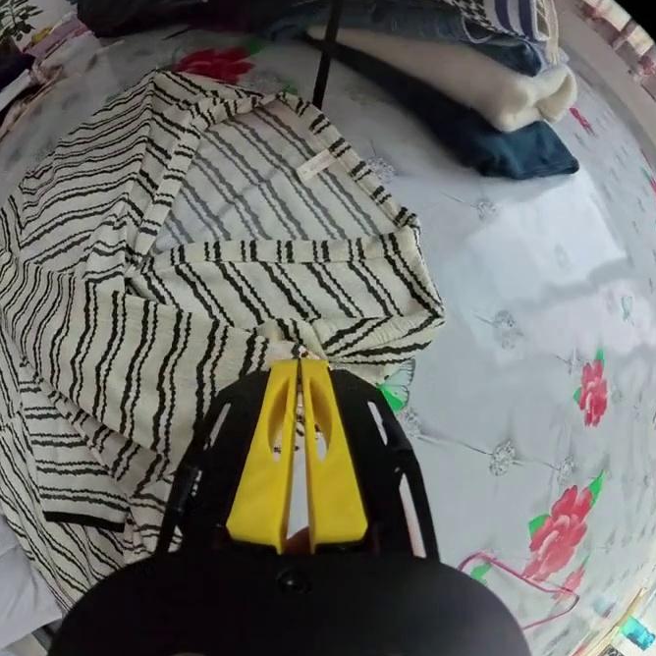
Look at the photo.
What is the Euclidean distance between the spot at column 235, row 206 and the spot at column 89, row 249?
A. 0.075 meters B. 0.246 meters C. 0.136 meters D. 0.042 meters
C
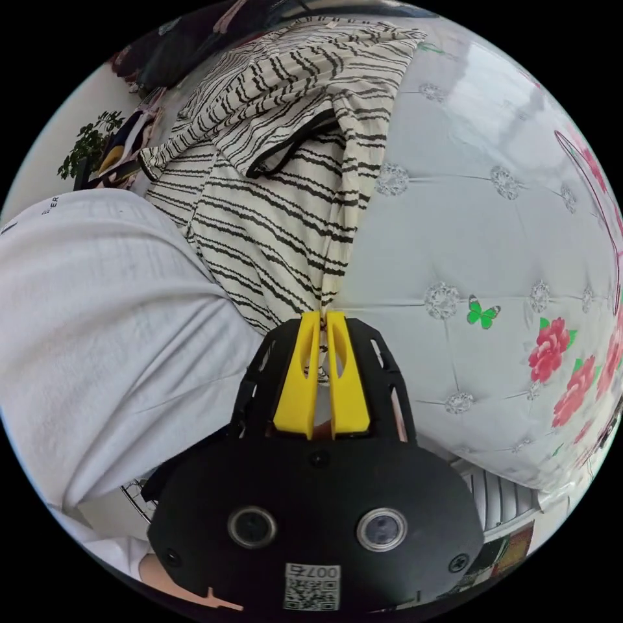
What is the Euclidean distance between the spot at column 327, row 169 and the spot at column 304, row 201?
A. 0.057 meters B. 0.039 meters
B
